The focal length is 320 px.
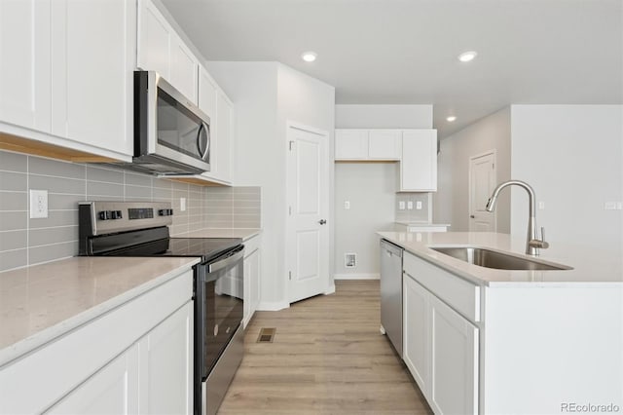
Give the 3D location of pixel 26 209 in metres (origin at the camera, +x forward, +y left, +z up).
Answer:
(1.26, 1.13, -0.01)

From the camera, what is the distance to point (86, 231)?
1516 millimetres

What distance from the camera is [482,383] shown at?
1.11 metres

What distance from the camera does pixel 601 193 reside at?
4.91 metres

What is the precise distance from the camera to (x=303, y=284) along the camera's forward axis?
3.63 metres

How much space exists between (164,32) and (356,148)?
3.08 m

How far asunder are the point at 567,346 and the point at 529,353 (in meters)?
0.13

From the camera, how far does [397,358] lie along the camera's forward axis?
2.30m

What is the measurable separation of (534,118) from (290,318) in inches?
186

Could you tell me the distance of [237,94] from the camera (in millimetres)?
3436

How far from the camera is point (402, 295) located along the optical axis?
209 cm

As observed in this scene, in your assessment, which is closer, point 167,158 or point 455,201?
point 167,158

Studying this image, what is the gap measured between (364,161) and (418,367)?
3255 mm

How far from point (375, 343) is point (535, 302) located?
5.51 feet

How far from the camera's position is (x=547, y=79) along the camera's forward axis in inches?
154

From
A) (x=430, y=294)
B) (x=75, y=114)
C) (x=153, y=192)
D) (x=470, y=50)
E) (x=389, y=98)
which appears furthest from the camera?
(x=389, y=98)

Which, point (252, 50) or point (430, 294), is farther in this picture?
point (252, 50)

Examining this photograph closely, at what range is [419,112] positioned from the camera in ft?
15.7

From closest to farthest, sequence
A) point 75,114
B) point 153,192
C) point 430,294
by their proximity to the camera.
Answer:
point 75,114 → point 430,294 → point 153,192

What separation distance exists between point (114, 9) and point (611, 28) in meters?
3.85

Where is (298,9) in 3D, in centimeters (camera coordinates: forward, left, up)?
(250, 10, 156)

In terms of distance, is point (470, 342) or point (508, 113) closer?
point (470, 342)

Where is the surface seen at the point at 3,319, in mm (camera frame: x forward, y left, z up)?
(690, 668, -242)
